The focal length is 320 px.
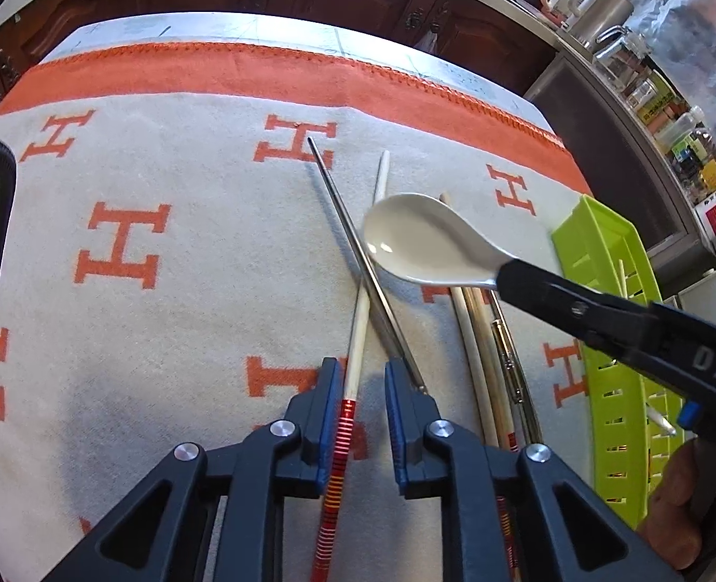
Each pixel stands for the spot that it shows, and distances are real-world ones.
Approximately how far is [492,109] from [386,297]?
278 mm

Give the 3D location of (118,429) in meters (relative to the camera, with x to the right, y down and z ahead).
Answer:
(-0.096, 0.057, 0.092)

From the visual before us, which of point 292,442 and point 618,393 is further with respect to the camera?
point 618,393

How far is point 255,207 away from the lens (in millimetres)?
150

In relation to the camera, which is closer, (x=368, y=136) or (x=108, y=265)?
(x=108, y=265)

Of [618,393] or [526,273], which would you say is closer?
[526,273]

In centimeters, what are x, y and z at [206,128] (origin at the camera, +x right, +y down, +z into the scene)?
(-9.2, -9.7, 15.9)

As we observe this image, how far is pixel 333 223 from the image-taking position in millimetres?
162

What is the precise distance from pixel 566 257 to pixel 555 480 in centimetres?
21.7

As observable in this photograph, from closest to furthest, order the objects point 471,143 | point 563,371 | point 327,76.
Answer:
point 563,371 → point 327,76 → point 471,143

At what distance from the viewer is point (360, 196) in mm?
175

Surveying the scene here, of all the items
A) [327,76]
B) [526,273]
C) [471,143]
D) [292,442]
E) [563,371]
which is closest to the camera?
[292,442]

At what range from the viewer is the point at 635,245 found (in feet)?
0.752

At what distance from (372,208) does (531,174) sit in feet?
0.693

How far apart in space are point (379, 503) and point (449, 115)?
0.965 ft

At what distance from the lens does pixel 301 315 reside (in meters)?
0.138

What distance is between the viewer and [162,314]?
117mm

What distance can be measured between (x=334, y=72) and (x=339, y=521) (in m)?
0.297

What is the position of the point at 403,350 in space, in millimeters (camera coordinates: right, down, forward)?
(21, 27, 143)

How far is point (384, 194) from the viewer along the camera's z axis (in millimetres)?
182

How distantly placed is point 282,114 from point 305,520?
0.737 feet

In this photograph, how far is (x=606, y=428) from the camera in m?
0.158

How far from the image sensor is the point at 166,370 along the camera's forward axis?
0.110 meters
